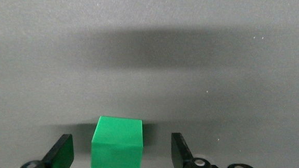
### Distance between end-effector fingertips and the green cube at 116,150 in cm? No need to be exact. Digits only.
3

